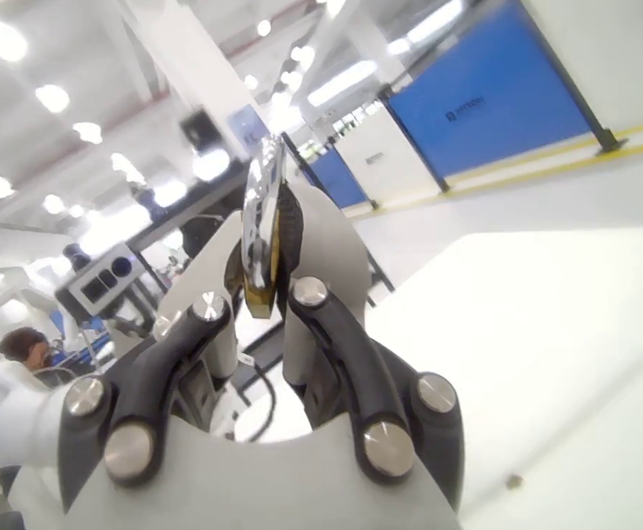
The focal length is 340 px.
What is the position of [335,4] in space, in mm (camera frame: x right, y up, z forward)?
(244, 3783, 4592)

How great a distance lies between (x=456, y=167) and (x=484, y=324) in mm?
3162

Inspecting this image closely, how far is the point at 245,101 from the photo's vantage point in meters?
2.920

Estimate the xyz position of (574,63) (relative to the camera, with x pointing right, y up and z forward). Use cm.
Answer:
(143.1, 111.9, 192.4)

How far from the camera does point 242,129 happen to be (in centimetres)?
295.0

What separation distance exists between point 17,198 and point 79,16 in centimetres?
299.1

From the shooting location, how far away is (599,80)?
1896mm

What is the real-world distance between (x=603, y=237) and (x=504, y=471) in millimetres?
337

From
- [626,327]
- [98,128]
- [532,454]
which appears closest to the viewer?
[532,454]

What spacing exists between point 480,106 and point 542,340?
2.726 m

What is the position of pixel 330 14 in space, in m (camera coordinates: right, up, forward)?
(0.162, 3.745, 4.745)

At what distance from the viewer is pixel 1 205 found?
162.66 inches

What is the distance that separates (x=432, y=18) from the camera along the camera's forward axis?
5.531 m

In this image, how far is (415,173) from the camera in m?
3.730

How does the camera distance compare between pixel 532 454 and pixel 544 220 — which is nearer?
pixel 532 454

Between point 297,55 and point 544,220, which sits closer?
point 544,220

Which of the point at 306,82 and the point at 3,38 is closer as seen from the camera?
the point at 3,38

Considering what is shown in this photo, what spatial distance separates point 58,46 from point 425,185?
4.002 meters

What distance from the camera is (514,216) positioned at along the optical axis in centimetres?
221.3

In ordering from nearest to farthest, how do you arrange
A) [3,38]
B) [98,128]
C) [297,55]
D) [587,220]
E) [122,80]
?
[587,220], [3,38], [122,80], [98,128], [297,55]

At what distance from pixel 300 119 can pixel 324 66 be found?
101.5 centimetres

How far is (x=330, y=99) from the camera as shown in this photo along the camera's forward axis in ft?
19.298

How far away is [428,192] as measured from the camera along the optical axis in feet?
12.463
